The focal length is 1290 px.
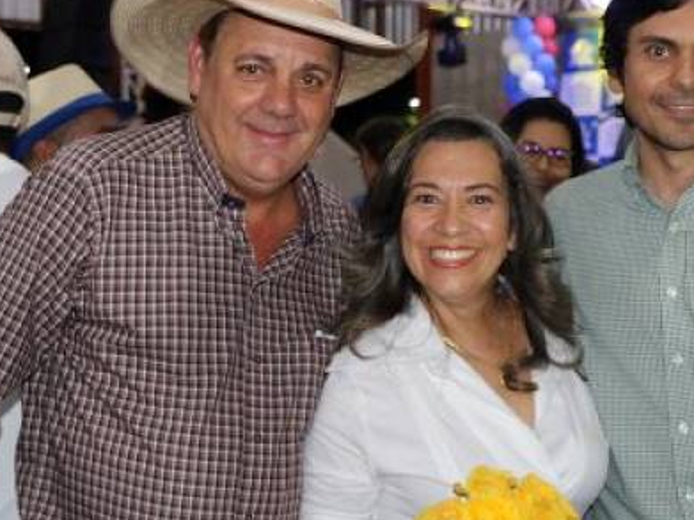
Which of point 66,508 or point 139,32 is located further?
point 139,32

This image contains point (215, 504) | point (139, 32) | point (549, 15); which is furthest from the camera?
point (549, 15)

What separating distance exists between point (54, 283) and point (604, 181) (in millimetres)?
1073

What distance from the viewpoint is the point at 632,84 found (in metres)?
2.38

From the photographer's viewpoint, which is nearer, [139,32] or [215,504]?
[215,504]

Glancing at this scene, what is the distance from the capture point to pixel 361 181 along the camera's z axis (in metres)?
5.22

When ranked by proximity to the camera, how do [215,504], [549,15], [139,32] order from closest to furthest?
[215,504] → [139,32] → [549,15]

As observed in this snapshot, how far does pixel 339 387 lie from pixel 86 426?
0.42 meters

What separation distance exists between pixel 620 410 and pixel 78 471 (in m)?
0.95

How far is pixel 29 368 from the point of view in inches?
84.0

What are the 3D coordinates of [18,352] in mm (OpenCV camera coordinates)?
(-516, 146, 2059)

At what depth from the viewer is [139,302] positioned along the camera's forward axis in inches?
83.2

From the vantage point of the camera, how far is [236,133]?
2222 mm

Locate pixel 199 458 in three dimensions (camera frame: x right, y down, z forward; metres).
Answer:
(-0.24, 0.32, 2.10)

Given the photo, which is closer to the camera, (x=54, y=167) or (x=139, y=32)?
(x=54, y=167)

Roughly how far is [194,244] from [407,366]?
411 mm

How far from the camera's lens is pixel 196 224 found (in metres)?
2.19

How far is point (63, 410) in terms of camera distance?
215 cm

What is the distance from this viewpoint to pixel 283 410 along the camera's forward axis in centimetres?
220

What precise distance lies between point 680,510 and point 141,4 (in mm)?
1362

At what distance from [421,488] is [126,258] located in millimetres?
610

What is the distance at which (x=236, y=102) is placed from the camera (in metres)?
2.24

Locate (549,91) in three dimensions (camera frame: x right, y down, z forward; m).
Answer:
(2.33, -1.94, 14.92)
